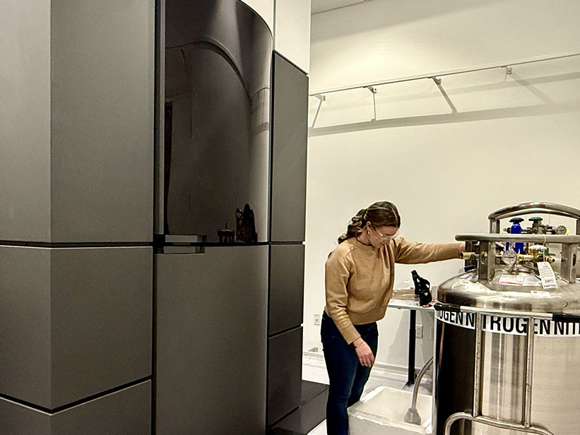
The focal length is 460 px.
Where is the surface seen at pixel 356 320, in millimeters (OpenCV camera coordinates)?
(359, 556, 2460)

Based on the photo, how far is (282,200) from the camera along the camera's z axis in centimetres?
262

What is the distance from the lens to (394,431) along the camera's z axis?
2272 millimetres

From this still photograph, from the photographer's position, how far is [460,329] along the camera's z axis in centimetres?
171

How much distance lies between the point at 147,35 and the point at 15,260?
0.89m

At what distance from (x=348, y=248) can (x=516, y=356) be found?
1.03 metres

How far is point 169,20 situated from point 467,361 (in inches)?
65.5

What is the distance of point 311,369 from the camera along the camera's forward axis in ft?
13.7

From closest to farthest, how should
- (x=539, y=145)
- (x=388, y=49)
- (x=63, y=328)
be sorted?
(x=63, y=328), (x=539, y=145), (x=388, y=49)

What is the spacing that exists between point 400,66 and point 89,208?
3.44 m

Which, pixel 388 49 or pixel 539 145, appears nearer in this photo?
pixel 539 145

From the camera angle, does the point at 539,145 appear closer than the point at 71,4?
No

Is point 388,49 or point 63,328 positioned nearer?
point 63,328

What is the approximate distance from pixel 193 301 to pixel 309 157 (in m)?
3.04

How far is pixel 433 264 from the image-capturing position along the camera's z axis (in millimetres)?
3904

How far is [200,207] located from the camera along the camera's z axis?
1820 millimetres

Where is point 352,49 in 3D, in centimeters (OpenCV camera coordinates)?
(59, -158, 450)

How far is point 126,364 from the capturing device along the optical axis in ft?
5.19

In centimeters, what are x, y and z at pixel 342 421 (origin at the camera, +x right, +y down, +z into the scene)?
(28, 109, 239)

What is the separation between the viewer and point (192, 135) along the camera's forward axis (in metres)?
1.80

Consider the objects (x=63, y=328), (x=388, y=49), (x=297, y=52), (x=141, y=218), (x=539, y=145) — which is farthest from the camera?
(x=388, y=49)

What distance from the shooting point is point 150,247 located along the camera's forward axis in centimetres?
169

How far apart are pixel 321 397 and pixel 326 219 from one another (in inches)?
78.0
